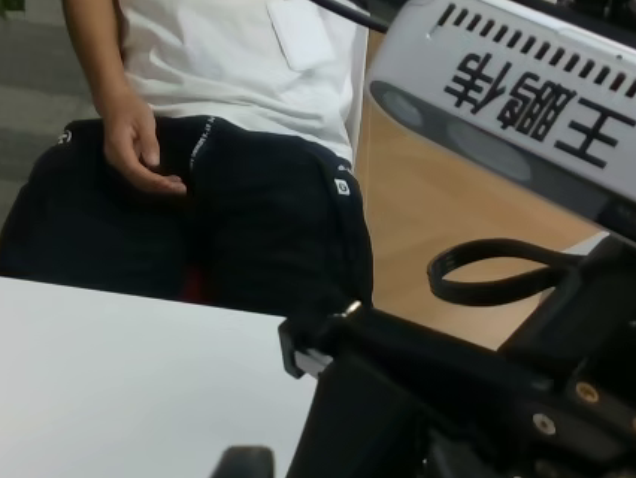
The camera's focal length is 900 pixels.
[request] Find the distance between pixel column 632, row 230 and the camera.
[reply] About 158 mm.
[request] How far into the scene is pixel column 402, row 156, counting from the camera?
[reply] About 2308 mm.
[request] What's the camera depth reading for the seated person at column 209, row 75?
[reply] About 1104 mm.
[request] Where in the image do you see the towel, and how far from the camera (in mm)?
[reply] No towel in view.
